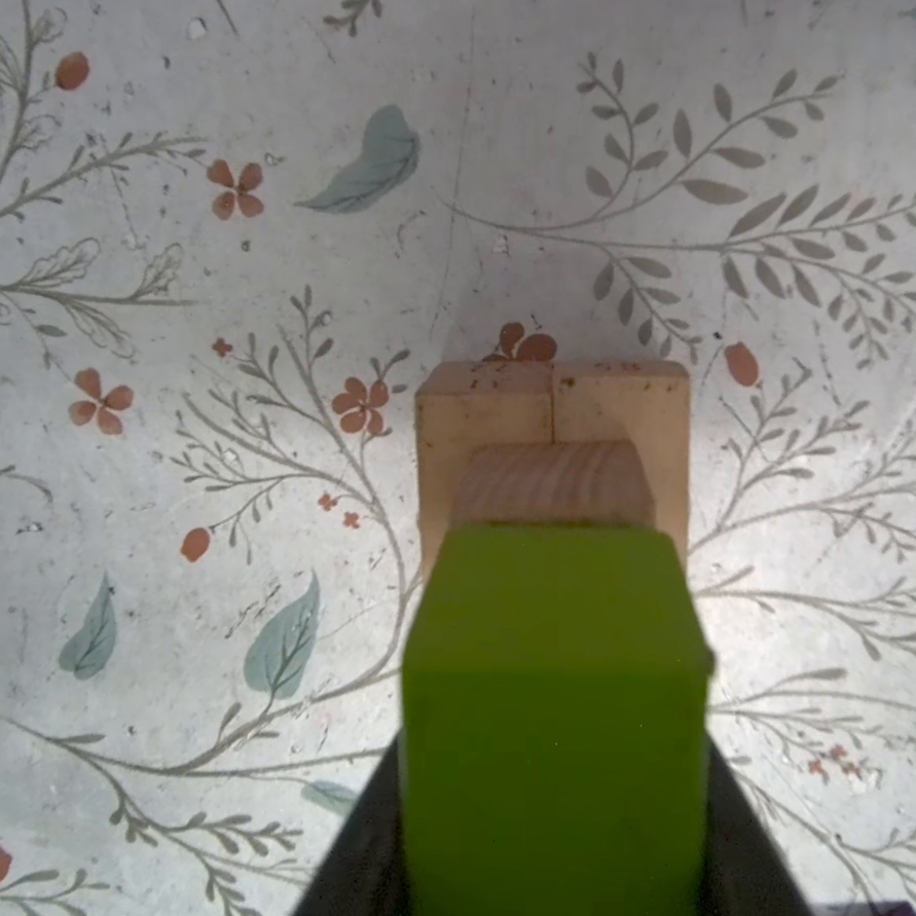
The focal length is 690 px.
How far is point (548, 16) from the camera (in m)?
0.139
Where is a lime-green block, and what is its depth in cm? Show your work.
Location: (553, 674)
Endpoints: (401, 762), (706, 762)
Span in the image = 706 - 401 = 305 px
Physical span ≈ 2.9 cm
Distance from the camera = focal length × physical span / span in the image = 690 × 2.9 / 305 = 6.6 cm
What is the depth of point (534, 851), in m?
0.067
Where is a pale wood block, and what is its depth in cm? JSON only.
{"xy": [622, 400], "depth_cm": 12.3}
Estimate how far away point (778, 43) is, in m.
0.139
